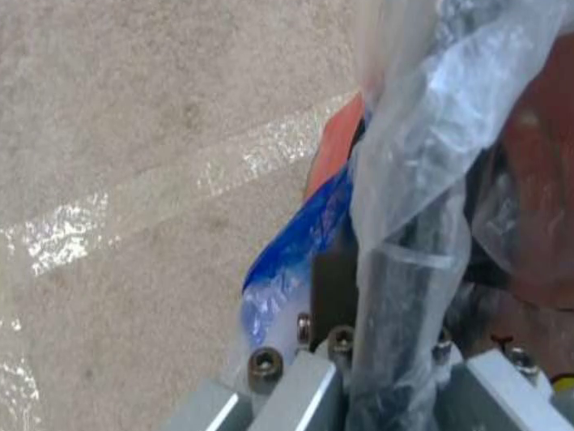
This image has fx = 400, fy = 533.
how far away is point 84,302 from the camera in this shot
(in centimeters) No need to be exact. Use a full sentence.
The estimated depth of point 84,302 from the camera is 40 cm.

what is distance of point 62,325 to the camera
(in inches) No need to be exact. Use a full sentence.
From the viewpoint of this photo, point 62,325 is 15 in away.

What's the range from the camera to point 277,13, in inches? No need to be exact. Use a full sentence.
The estimated depth of point 277,13 from the camera is 18 in.

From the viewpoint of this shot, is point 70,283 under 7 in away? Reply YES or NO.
NO

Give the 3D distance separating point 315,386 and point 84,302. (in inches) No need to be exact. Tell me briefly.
Straight-line distance, point 315,386 to point 84,302: 15 in.

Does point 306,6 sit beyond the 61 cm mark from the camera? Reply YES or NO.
NO

